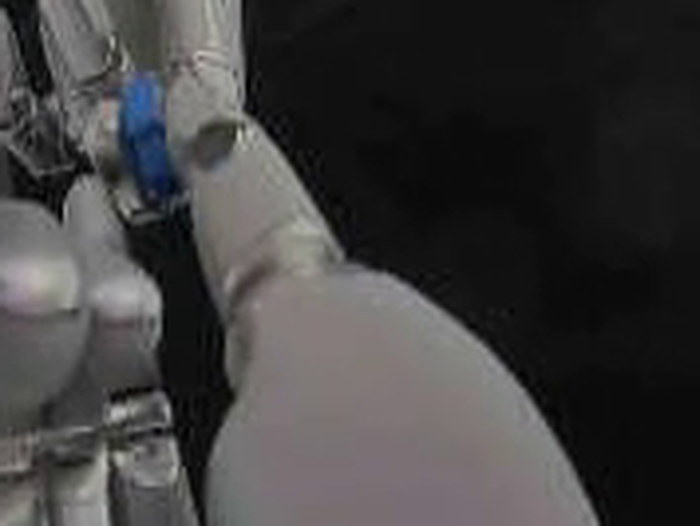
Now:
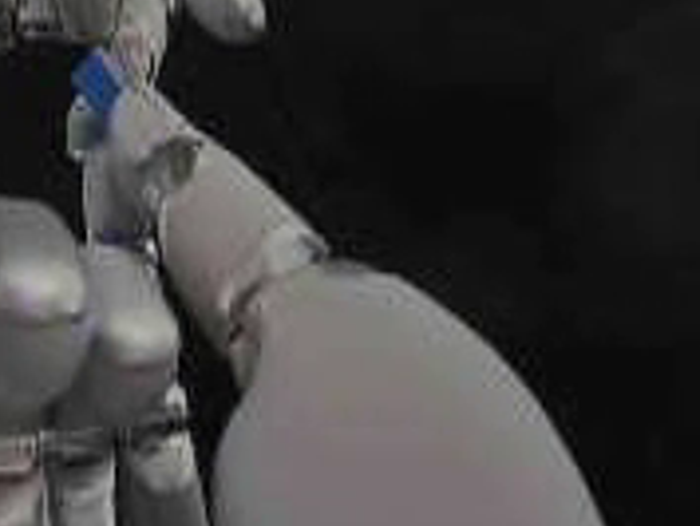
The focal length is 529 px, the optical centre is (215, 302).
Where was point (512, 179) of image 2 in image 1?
[546, 223]
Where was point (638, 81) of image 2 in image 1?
[668, 109]
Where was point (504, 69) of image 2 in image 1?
[533, 111]
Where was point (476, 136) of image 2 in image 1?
[508, 182]
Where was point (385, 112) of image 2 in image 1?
[417, 166]
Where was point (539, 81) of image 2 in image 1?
[569, 120]
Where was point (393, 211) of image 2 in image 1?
[428, 265]
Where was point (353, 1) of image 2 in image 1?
[381, 57]
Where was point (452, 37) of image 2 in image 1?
[480, 84]
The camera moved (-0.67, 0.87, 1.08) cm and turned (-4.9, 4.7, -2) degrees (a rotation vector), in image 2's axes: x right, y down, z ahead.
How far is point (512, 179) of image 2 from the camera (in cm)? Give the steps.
Same point in image 1: (546, 223)
Lens distortion: too large to triangulate
Estimated depth ≈ 71.4 cm
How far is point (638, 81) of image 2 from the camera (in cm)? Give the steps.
Same point in image 1: (668, 109)
Lens distortion: too large to triangulate
Estimated depth ≈ 71.6 cm
